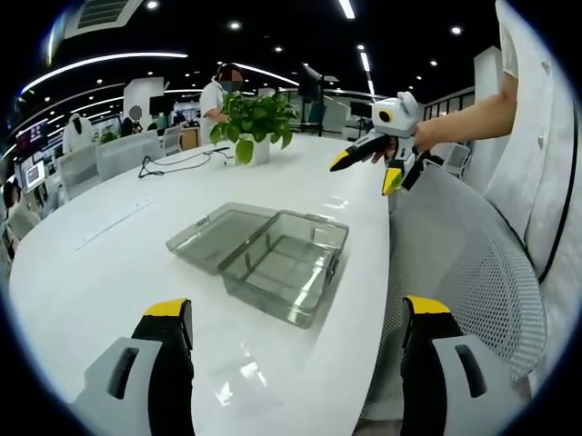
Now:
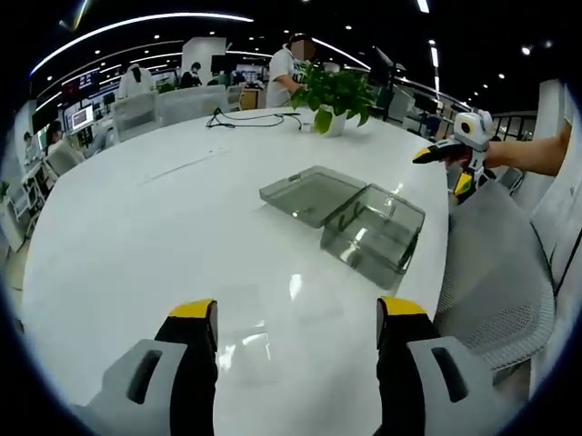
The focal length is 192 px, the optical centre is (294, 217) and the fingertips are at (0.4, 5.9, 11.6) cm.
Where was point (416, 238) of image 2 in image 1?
[338, 260]
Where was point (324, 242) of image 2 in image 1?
[230, 287]
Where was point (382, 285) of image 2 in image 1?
[301, 325]
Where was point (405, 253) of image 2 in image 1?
[325, 281]
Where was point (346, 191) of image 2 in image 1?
[257, 223]
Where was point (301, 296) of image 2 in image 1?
[209, 350]
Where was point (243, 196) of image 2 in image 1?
[158, 251]
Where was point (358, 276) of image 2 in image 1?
[271, 319]
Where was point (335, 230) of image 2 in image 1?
[235, 274]
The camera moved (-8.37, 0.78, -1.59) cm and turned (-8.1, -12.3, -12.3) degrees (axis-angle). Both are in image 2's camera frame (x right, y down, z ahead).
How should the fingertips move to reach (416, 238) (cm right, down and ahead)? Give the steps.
In image 1: (338, 260)
Lens distortion: too large to triangulate
Depth by eye ≈ 22.9 cm
Right of the camera ≈ 17.1 cm
Down from the camera ≈ 3.0 cm
From the fingertips = (right, down, depth) − fingertips = (17.1, 3.0, 22.9) − (0.4, 5.9, 11.6) = (16.7, -2.9, 11.3) cm
Between the fingers? no
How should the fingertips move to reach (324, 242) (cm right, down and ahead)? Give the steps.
In image 1: (230, 287)
Lens distortion: too large to triangulate
Depth by eye ≈ 24.5 cm
Right of the camera = (x − centre x) × depth ÷ focal length = (324 − 294) × 24.5 ÷ 192 = 3.8 cm
Down from the camera = (y − centre y) × depth ÷ focal length = (242 − 217) × 24.5 ÷ 192 = 3.2 cm
From the fingertips = (right, down, depth) − fingertips = (3.8, 3.2, 24.5) − (0.4, 5.9, 11.6) = (3.4, -2.7, 12.9) cm
Between the fingers? no
